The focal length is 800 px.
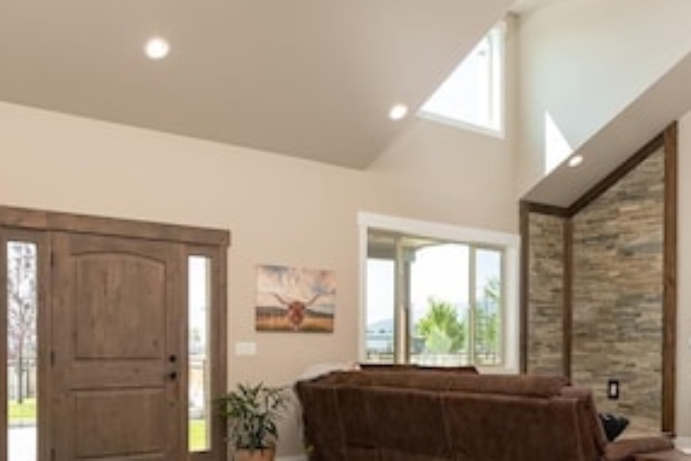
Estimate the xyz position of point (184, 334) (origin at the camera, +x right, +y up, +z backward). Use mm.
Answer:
(-1310, -854, -6396)

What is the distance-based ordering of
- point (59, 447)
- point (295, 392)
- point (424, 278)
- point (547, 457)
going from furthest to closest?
point (424, 278) → point (295, 392) → point (59, 447) → point (547, 457)

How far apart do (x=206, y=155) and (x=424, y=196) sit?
8.37ft

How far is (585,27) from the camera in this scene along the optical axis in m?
8.88

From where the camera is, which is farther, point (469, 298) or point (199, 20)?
point (469, 298)

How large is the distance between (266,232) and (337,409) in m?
1.84

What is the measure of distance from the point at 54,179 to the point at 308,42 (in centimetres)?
215

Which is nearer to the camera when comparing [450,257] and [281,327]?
[281,327]

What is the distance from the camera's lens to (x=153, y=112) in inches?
246

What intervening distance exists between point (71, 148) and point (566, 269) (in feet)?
20.4

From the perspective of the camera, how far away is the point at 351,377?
590cm

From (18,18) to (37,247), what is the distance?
1.55m

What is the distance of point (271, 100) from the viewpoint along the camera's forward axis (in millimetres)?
6584

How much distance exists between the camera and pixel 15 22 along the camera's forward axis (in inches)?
205

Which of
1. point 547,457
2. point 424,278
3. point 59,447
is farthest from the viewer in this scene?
point 424,278

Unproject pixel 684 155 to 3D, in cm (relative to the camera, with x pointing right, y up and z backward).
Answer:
(367, 77, -895)

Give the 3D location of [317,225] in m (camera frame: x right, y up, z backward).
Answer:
(-0.26, 0.02, -7.41)

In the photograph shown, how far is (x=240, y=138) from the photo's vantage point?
6.84m

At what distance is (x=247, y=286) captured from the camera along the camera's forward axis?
268 inches

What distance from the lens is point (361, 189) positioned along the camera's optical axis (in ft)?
25.6

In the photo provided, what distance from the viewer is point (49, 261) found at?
572 cm

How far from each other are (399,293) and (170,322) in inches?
108

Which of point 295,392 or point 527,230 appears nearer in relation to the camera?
point 295,392
